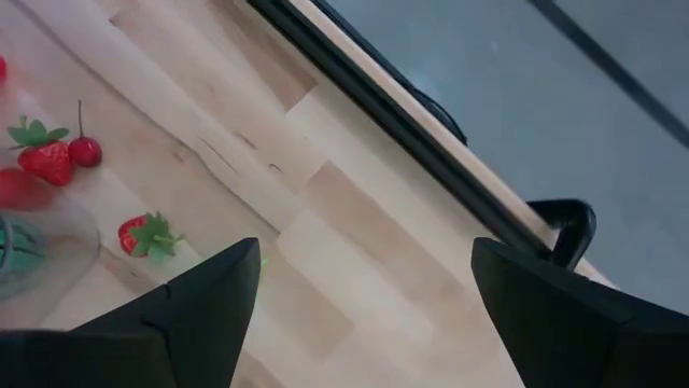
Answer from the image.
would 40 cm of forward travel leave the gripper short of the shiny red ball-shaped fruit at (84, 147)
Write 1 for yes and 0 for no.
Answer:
0
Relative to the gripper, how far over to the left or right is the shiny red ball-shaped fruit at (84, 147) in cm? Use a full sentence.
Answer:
Measured sideways from the fingers, the position of the shiny red ball-shaped fruit at (84, 147) is 20.9 cm to the left.
